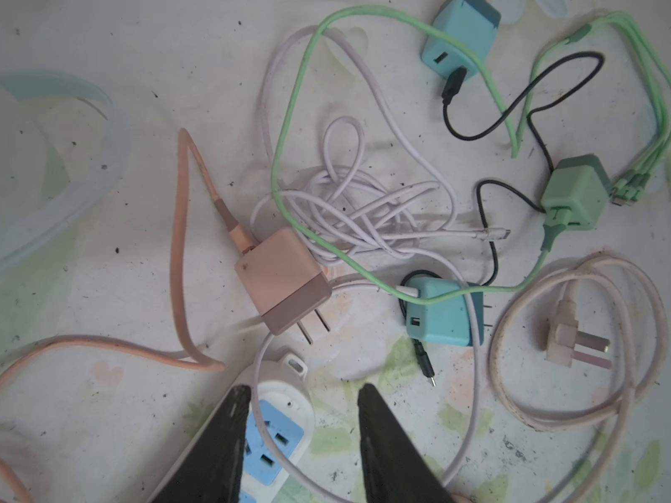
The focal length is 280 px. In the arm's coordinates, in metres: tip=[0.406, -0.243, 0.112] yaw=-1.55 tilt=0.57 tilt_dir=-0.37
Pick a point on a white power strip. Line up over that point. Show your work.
White power strip: pixel (282, 390)
Where the gripper would land: (269, 338)
Error right in the picture ≈ 0.005 m
Error up in the picture ≈ -0.024 m
Picture right, in the arm's axes = (cos(yaw), sin(yaw)) = (cos(-1.55), sin(-1.55)) = (0.021, -1.000)
Picture up, in the arm's axes = (-sin(yaw), cos(yaw)) = (1.000, 0.021)
Move = error right × picture right + error up × picture up = 0.005 × (0.021, -1.000) + (-0.024) × (1.000, 0.021) = (-0.024, -0.006) m
New position = tip + move = (0.406, -0.243) + (-0.024, -0.006) = (0.382, -0.249) m
Distance to move = √((-0.024)² + (-0.006)²) = 0.025 m
Lined up to begin with (within 0.02 m)? 0.025 ≥ 0.02, so no
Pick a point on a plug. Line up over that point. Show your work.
Plug: pixel (564, 339)
Where the gripper would land: (269, 338)
Error right in the picture ≈ 0.229 m
Error up in the picture ≈ -0.014 m
Picture right, in the arm's axes = (cos(yaw), sin(yaw)) = (cos(-1.55), sin(-1.55)) = (0.021, -1.000)
Picture up, in the arm's axes = (-sin(yaw), cos(yaw)) = (1.000, 0.021)
Move = error right × picture right + error up × picture up = 0.229 × (0.021, -1.000) + (-0.014) × (1.000, 0.021) = (-0.009, -0.229) m
New position = tip + move = (0.406, -0.243) + (-0.009, -0.229) = (0.397, -0.472) m
Distance to move = √((-0.009)² + (-0.229)²) = 0.229 m
Lined up to begin with (within 0.02 m)? 0.229 ≥ 0.02, so no
